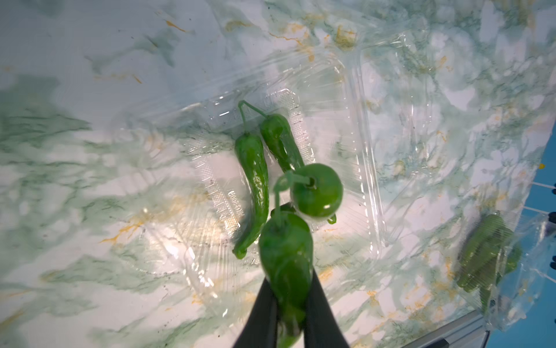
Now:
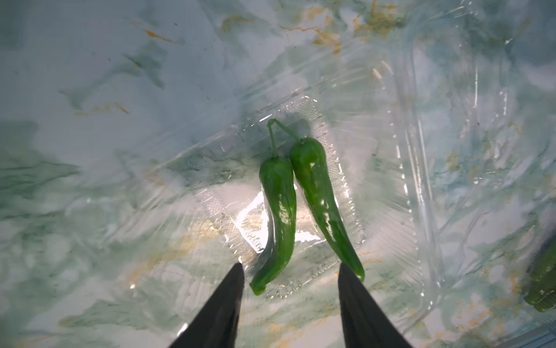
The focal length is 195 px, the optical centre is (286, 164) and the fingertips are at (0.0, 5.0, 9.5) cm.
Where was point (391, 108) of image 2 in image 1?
[349, 107]
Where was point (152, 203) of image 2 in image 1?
[151, 165]
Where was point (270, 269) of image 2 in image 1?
[249, 235]
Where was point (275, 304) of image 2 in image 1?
[250, 273]
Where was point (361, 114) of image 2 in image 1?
[327, 109]
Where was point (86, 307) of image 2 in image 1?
[71, 262]
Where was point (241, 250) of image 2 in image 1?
[226, 216]
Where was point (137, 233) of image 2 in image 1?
[133, 191]
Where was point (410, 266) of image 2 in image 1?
[365, 244]
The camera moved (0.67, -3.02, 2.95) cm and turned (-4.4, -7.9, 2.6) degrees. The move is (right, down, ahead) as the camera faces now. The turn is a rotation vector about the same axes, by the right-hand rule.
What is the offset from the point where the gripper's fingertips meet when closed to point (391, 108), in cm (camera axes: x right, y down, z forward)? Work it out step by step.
Same point in image 1: (349, 107)
Lens distortion: small
Corrected for the turn = (349, 107) rotated by (4.4, 7.9, -2.6) degrees = (379, 83)
Disparity in y = 83 − 108 = -25 px
Pixels from centre = 83 − 164 = -81 px
Depth = (focal length × move down − pixels from centre × move ahead) ÷ disparity = (195 × (-3.02) − (-81) × 2.95) ÷ (-25) = (-588.9 − (-238.95)) ÷ (-25) = -349.95 ÷ (-25) = 14.0 cm
Right of the camera ≈ 7.6 cm
Down from the camera ≈ -3.8 cm
Offset = (right, down, depth) − fingertips = (7.6, -3.8, 14.0) − (0.0, 5.0, 9.5) = (7.6, -8.8, 4.5) cm
Is that point where the fingertips would close? no
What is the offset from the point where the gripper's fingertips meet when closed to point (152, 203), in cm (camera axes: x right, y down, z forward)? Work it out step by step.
Same point in image 1: (151, 165)
Lens distortion: small
Corrected for the turn = (151, 165) rotated by (4.4, 7.9, -2.6) degrees = (187, 156)
Disparity in y = 156 − 203 = -47 px
Pixels from centre = 156 − 164 = -8 px
Depth = (focal length × move down − pixels from centre × move ahead) ÷ disparity = (195 × (-3.02) − (-8) × 2.95) ÷ (-47) = (-588.9 − (-23.6)) ÷ (-47) = -565.3 ÷ (-47) = 12.0 cm
Right of the camera = (x − centre x) × depth ÷ focal length = (152 − 286) × 12.0 ÷ 195 = -8.2 cm
Down from the camera = (y − centre y) × depth ÷ focal length = (203 − 164) × 12.0 ÷ 195 = 2.4 cm
Offset = (right, down, depth) − fingertips = (-8.2, 2.4, 12.0) − (0.0, 5.0, 9.5) = (-8.2, -2.6, 2.5) cm
Is that point where the fingertips would close? no
